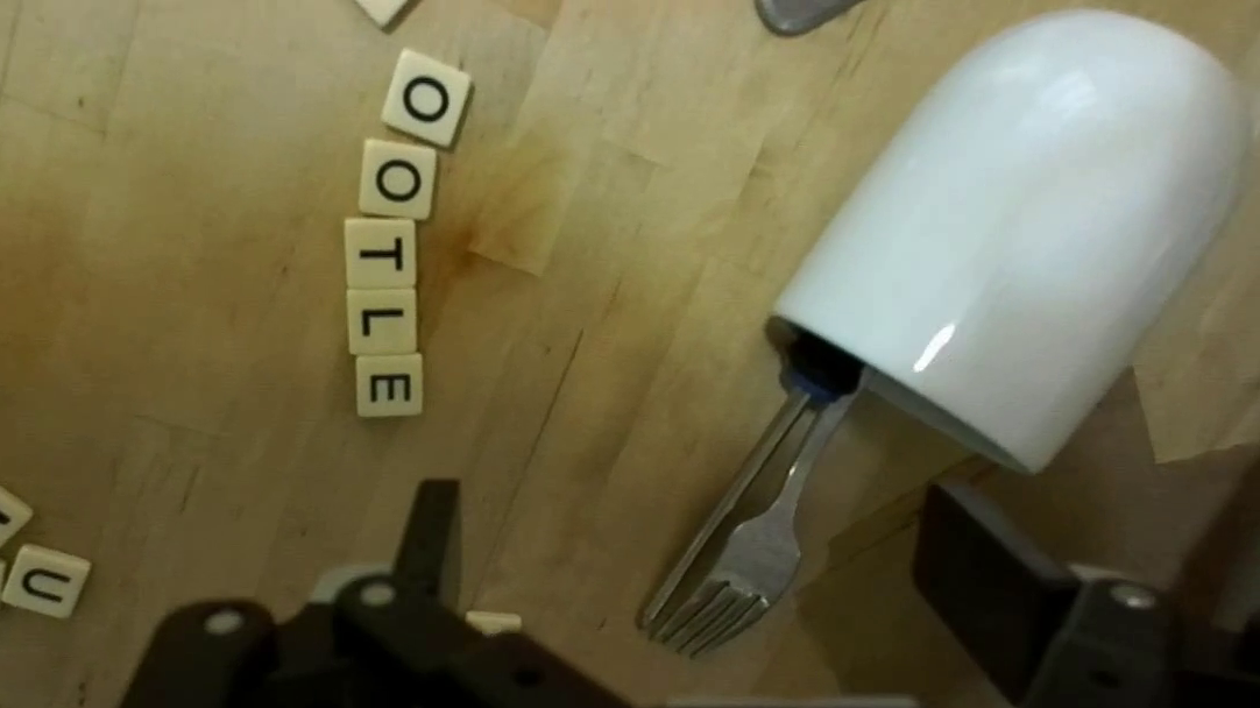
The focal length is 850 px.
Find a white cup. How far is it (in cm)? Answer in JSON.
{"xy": [1032, 221], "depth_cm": 19.8}
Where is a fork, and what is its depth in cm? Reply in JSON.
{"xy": [758, 552], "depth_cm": 28.7}
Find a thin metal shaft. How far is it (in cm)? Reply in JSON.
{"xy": [724, 508], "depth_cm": 28.8}
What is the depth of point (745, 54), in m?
0.234
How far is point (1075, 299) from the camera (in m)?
0.199
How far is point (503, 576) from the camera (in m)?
0.280
